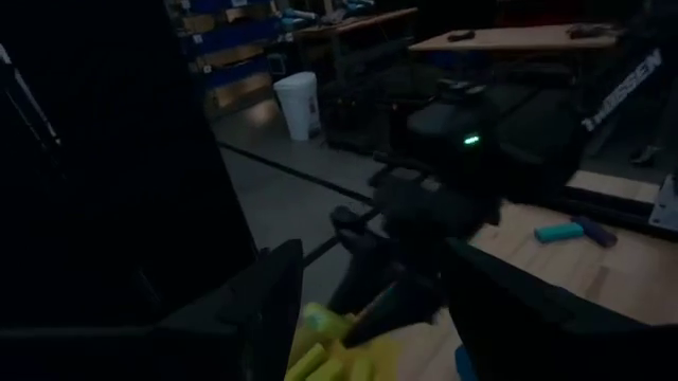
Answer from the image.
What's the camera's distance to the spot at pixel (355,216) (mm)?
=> The depth is 346 millimetres.
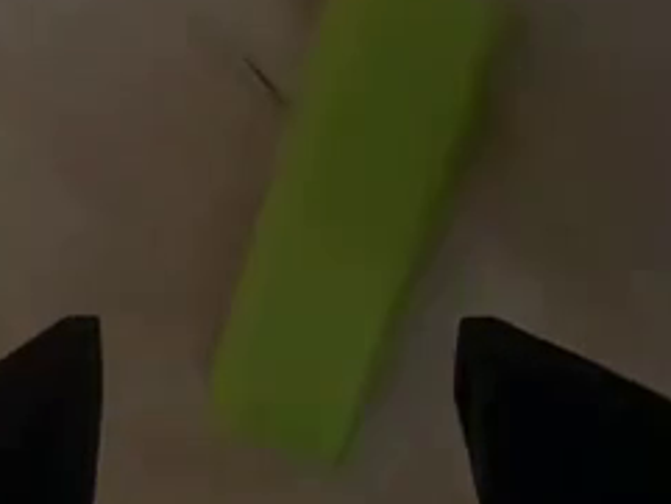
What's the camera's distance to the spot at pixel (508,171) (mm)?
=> The depth is 147 millimetres.
